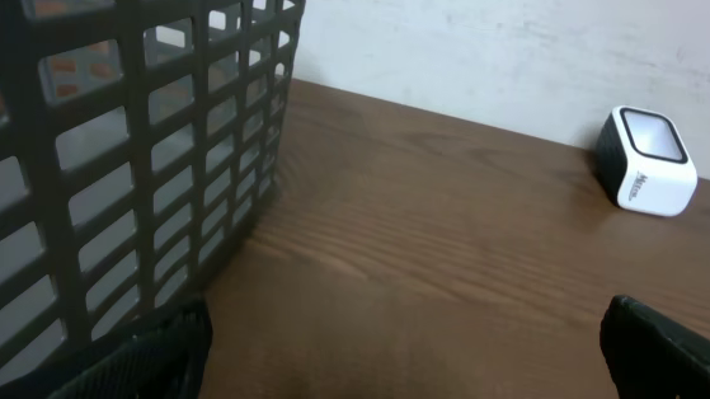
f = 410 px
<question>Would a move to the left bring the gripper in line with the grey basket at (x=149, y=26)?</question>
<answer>yes</answer>
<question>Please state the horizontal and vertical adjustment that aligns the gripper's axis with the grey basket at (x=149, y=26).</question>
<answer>left 0.081 m; up 0.056 m</answer>
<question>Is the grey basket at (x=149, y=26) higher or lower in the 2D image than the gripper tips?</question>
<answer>higher</answer>
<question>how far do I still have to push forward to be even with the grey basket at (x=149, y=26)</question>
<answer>around 0.067 m</answer>
